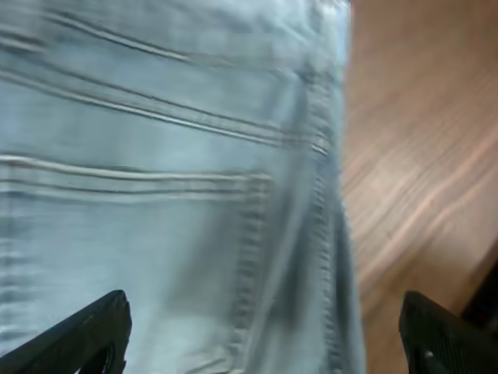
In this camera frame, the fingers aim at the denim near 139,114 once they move up.
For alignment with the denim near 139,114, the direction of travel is left.
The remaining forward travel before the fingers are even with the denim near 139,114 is 0.127 meters.
